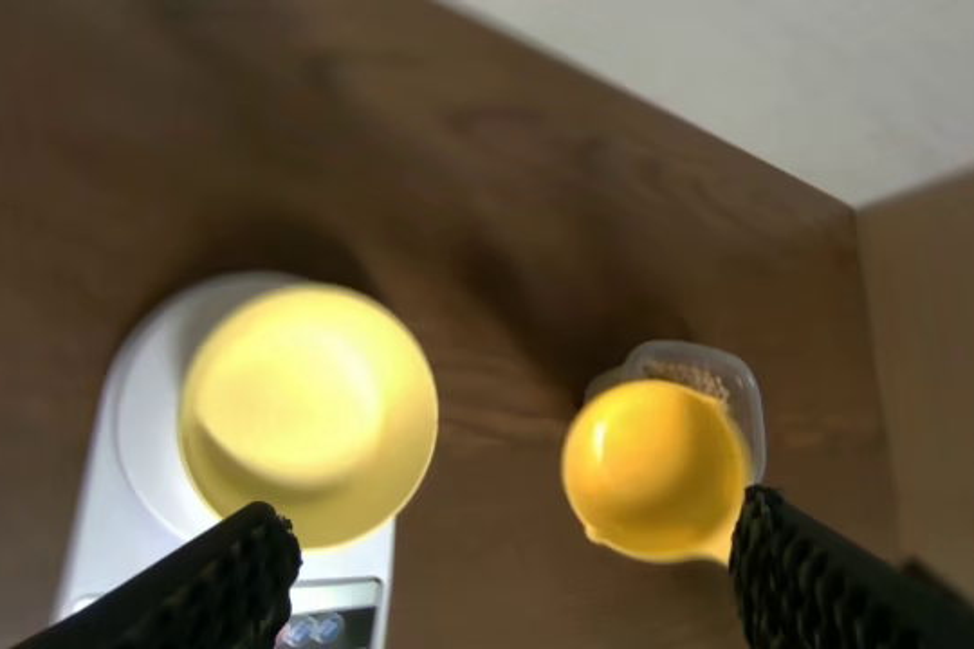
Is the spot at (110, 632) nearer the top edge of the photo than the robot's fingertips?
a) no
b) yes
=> a) no
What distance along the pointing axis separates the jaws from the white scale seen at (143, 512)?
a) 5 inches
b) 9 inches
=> a) 5 inches
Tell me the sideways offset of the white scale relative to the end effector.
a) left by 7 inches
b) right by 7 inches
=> a) left by 7 inches
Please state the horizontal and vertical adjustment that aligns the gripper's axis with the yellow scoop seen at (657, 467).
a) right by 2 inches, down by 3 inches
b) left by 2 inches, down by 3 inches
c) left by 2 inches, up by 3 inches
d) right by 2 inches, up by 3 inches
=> a) right by 2 inches, down by 3 inches
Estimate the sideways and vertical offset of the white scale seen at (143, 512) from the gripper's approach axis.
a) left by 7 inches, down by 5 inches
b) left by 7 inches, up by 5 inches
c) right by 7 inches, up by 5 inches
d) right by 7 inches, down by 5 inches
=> a) left by 7 inches, down by 5 inches
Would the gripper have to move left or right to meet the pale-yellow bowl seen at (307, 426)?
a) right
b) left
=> b) left
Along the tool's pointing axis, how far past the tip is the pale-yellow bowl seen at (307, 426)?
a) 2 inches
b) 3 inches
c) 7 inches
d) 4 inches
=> c) 7 inches
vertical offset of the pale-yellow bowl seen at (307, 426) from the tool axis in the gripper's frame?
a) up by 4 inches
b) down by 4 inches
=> b) down by 4 inches
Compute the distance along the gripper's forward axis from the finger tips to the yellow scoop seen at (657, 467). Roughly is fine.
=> 4 inches
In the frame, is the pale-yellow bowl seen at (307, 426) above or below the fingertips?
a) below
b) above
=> b) above
